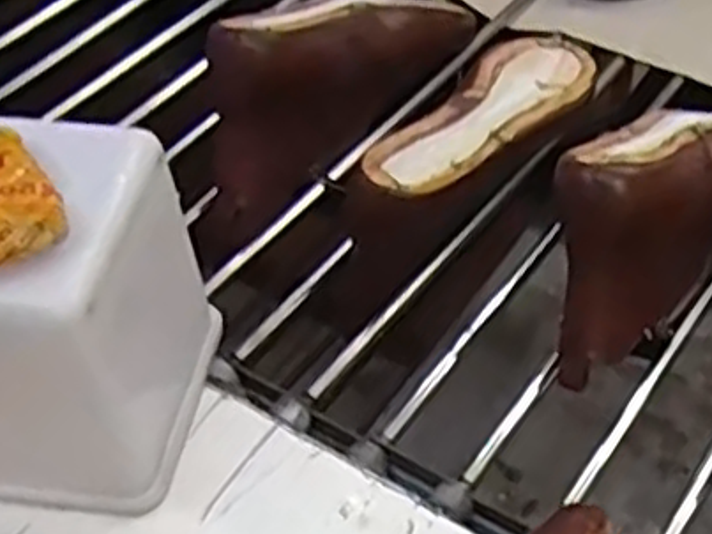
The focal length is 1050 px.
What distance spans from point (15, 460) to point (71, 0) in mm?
582

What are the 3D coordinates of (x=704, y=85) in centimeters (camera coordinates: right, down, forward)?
(29.2, -15.2, 86.3)

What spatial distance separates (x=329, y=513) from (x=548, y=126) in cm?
34.0

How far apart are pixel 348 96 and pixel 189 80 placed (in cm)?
15.9

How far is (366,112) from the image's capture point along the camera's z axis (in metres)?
0.828

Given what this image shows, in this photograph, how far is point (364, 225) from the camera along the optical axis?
756 mm

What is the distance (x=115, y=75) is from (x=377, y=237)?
1.064 ft

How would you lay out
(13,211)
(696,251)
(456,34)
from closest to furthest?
1. (13,211)
2. (696,251)
3. (456,34)

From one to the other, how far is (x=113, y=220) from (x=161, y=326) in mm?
89

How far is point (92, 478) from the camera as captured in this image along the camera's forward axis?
1.828ft

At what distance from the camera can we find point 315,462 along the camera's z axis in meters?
0.589

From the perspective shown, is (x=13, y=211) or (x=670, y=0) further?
(x=670, y=0)

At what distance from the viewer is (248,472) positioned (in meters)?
0.590

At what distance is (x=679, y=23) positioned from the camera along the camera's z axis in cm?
94.1

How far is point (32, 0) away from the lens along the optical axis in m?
1.039

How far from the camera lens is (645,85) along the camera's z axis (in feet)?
2.885

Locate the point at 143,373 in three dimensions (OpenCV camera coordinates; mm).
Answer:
(-110, 56, 556)

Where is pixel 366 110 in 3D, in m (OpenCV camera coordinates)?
(0.009, -0.123, 0.828)

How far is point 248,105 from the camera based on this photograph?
0.771m

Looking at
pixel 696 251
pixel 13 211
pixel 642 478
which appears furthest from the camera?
pixel 642 478

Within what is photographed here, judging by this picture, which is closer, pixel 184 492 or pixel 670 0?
pixel 184 492

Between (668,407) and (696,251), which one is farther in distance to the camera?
(668,407)

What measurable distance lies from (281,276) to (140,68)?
30.7cm
